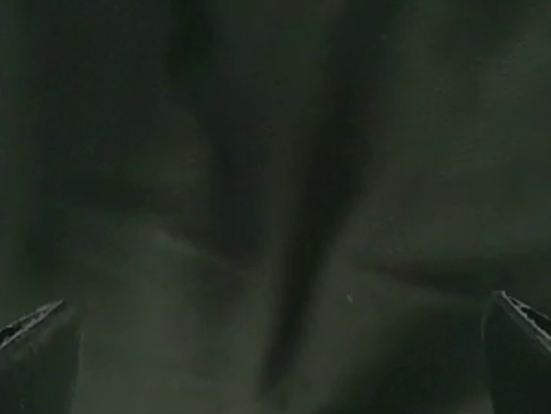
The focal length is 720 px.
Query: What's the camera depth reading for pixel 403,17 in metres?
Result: 0.154 m
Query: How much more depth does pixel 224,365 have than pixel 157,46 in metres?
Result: 0.029 m
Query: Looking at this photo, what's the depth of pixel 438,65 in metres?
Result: 0.158 m
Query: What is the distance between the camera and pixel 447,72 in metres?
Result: 0.158 m
